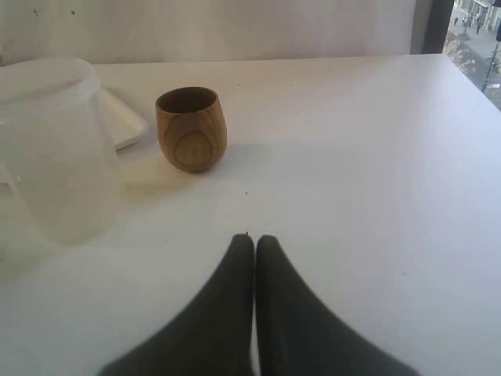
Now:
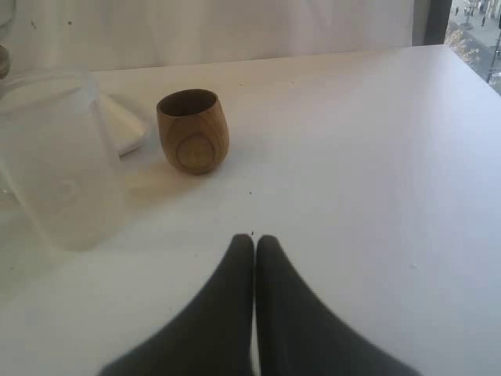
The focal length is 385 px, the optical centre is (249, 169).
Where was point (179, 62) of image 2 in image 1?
[179, 59]
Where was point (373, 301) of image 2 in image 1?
[365, 306]
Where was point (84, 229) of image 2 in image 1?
[79, 223]
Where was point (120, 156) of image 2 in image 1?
[117, 150]
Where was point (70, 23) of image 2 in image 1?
[73, 13]
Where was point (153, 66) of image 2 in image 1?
[153, 62]
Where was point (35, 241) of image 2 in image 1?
[28, 233]
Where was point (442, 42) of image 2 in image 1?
[440, 51]
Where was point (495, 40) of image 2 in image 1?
[491, 52]
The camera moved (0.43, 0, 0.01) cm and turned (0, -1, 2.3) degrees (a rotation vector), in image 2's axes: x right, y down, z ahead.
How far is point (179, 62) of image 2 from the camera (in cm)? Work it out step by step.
Same point in image 1: (179, 59)
Lens distortion: small
With the camera's turn undone = (179, 59) rotated by (0, 1, -2.3) degrees = (182, 62)
Parallax in x = 182 - 179 = 3 px, too small to triangulate
Depth ~ 79.5 cm
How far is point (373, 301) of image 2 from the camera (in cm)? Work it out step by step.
Same point in image 1: (365, 306)
Lens distortion: small
With the camera's turn undone = (365, 306) rotated by (0, 1, -2.3) degrees = (378, 302)
Parallax in x = 378 - 373 = 5 px, too small to triangulate
Depth ~ 29.9 cm
